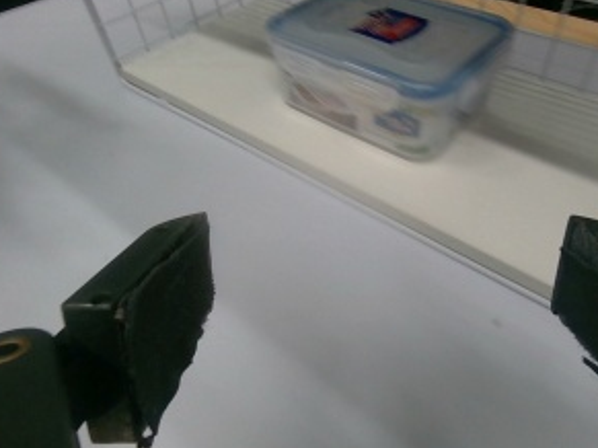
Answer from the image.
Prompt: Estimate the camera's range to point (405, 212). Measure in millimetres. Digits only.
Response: 219

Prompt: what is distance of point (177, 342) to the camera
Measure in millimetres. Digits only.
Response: 80

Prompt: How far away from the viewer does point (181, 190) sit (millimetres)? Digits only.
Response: 267

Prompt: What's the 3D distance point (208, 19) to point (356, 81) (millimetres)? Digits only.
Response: 262

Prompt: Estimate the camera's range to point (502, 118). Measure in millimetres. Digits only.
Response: 261

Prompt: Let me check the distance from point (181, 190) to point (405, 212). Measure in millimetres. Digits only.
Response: 131

